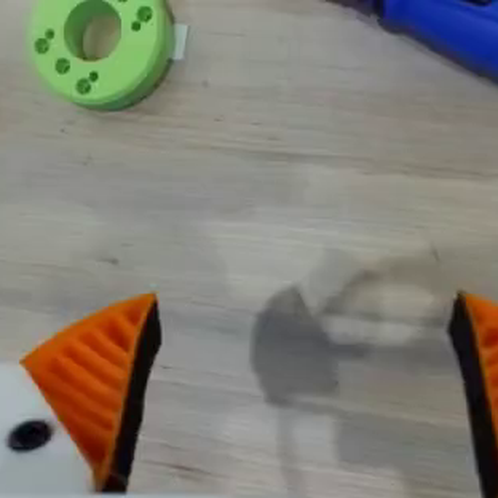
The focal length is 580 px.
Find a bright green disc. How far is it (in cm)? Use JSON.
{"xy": [107, 82], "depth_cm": 35.6}
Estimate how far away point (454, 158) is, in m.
0.346
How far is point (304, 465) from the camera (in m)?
0.360
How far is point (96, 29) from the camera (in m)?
0.376
